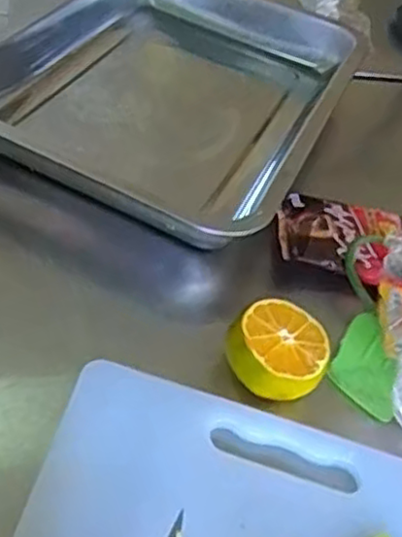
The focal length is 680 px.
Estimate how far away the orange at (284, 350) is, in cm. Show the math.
Edges: (225, 350), (330, 350)
True size ~ 6.0 cm
Size in pixels = 330 - 225 = 105 px
Distance from the camera = focal length * true size / size in pixels = 680 * 6.0 / 105 = 38.9 cm
